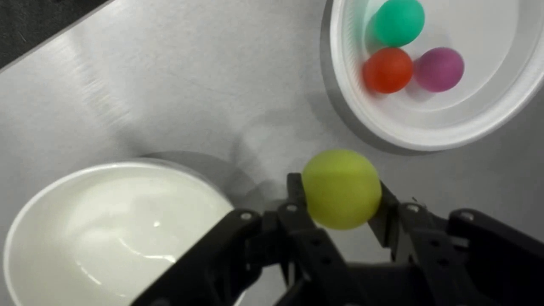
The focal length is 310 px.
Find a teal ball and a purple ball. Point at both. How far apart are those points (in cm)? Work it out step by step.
Teal ball: pixel (399, 21), depth: about 24.5 cm
Purple ball: pixel (440, 69), depth: about 26.3 cm
Gap in the image plane: about 5.3 cm
Depth gap = 26.3 - 24.5 = 1.8 cm
Straight-line distance = sqrt(gap in the image plane^2 + depth gap^2) = sqrt(5.3^2 + 1.8^2) = 5.6 cm
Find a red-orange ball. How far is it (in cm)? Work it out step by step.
Location: (389, 70)
Edges: (361, 70), (413, 70)
Apparent span = 413 - 361 = 52 px
Real span: about 4.2 cm
Depth = focal length * real span / apparent span = 310 * 4.2 / 52 = 25.0 cm
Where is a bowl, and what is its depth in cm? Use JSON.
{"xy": [115, 238], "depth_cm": 29.0}
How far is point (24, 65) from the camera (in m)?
0.248
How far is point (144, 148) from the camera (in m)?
0.285
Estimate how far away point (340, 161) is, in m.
0.156
